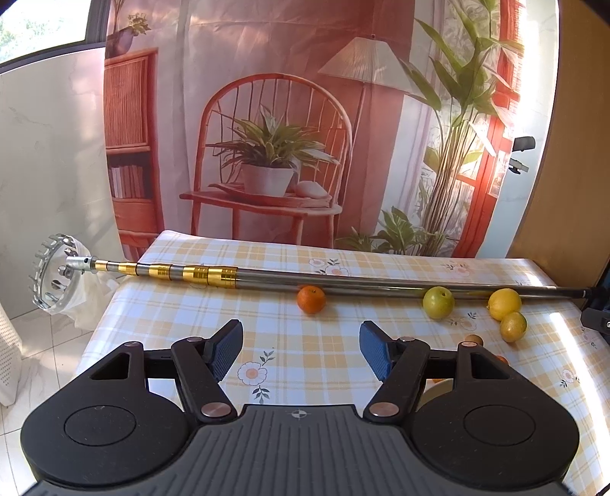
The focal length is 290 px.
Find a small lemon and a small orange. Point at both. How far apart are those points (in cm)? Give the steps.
Small lemon: at (505, 300), depth ≈ 36.2 cm
Small orange: at (310, 298), depth ≈ 36.2 cm
Gap in the image plane ≈ 31.1 cm
Depth gap = 36.2 − 36.2 = 0.0 cm
Total distance = √(gap in the image plane² + depth gap²) = √(31.1² + 0.0²) = 31.1 cm
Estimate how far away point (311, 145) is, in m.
0.697
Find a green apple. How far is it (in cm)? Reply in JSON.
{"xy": [439, 302], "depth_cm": 36.5}
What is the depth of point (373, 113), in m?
0.644
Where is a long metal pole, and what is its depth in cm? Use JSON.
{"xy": [221, 276], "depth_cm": 38.4}
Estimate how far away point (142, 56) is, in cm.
53.8
